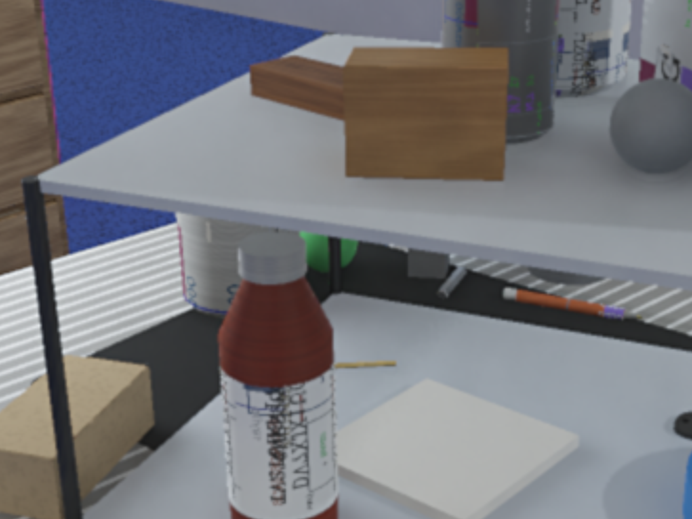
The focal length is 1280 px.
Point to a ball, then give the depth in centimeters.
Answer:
[658, 126], 52.1 centimeters

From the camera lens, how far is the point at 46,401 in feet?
2.20

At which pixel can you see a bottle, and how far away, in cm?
(279, 399), 57.0 cm

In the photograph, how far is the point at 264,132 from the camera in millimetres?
612

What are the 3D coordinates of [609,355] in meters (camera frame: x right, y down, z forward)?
(0.159, 0.058, 0.775)

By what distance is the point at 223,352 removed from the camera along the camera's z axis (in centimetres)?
57.6

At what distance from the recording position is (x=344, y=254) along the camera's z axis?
0.90 m

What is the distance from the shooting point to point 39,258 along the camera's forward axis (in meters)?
0.57

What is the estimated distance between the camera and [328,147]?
1.930 ft

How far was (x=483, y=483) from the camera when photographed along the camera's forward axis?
635 millimetres

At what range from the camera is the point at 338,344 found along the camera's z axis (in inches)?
31.40

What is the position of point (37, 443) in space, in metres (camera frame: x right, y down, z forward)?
(-0.152, 0.090, 0.632)
